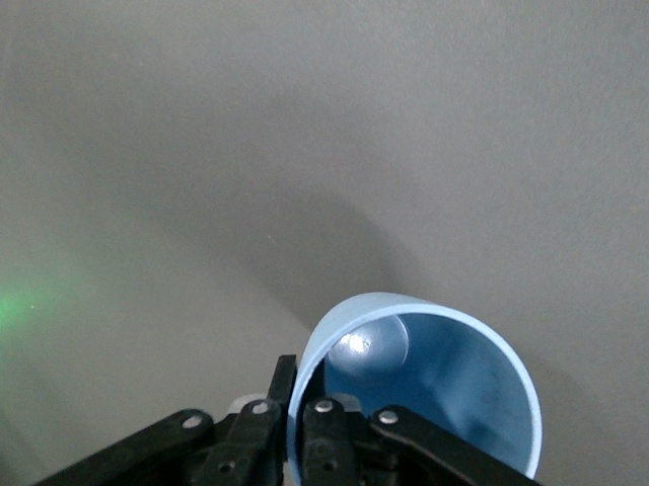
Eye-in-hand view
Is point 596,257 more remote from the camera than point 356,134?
no
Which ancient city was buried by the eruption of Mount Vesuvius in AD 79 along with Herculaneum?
Pompeii was buried along with Herculaneum in that eruption.
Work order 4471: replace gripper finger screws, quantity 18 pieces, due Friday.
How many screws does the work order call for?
The work order calls for 18 screws.
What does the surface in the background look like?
It is a plain, smooth-looking grey surface with soft shadows and a faint green glow at the left.
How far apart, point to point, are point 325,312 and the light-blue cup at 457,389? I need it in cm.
10.5
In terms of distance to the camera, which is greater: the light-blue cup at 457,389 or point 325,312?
point 325,312
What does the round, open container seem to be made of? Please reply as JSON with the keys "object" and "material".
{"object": "cup", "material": "plastic"}
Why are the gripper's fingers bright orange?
The gripper's fingers are actually black, not bright orange.
